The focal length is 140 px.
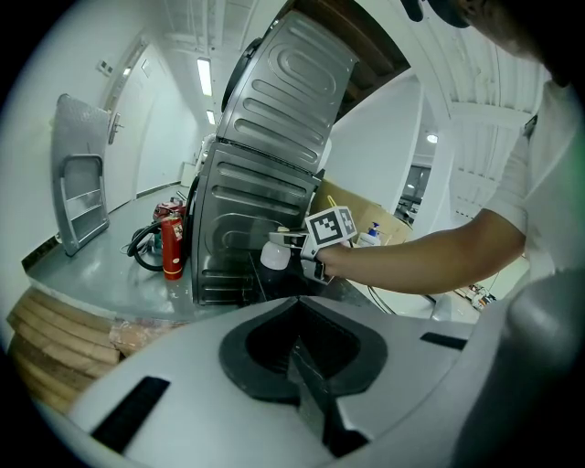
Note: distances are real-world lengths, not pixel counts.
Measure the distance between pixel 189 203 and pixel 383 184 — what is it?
146.4cm

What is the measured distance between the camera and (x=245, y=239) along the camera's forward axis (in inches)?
25.09

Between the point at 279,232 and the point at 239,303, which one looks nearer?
the point at 279,232

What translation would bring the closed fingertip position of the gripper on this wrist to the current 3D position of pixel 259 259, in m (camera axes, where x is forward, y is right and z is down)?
(0.269, -0.108, 0.021)

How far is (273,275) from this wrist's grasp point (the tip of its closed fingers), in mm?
233

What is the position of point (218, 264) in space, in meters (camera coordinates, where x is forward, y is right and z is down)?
(0.626, -0.374, 0.158)

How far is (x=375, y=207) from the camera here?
61.7cm

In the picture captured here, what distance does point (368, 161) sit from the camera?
1.267m

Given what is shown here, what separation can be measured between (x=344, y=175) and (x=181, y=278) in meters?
1.874

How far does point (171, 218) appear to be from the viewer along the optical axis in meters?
0.643

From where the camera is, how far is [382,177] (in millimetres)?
1136

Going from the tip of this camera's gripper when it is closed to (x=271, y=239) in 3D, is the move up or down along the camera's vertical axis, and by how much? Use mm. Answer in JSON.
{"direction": "up", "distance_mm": 38}

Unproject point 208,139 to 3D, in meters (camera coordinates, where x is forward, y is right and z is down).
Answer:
(0.994, -0.777, -0.848)

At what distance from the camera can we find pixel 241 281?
0.732m

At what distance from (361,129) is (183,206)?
2016mm

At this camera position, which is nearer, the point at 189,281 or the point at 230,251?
the point at 230,251

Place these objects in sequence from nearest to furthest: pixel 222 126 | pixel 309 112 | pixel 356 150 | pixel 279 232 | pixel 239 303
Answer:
pixel 279 232, pixel 222 126, pixel 309 112, pixel 239 303, pixel 356 150

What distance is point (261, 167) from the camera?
0.535m

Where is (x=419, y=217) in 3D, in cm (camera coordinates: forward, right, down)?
(145.4, 163.8, -20.7)

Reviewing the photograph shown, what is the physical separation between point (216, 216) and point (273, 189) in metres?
0.274

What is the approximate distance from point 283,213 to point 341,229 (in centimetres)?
46.8

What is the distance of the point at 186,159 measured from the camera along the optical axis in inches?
114.25

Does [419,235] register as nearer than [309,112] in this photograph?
No

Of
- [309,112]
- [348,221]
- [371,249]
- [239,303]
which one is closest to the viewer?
[371,249]

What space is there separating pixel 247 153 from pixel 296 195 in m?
0.296

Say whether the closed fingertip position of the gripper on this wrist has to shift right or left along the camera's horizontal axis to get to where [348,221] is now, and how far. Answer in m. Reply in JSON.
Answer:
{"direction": "right", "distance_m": 0.097}

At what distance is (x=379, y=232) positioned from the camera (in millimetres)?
635
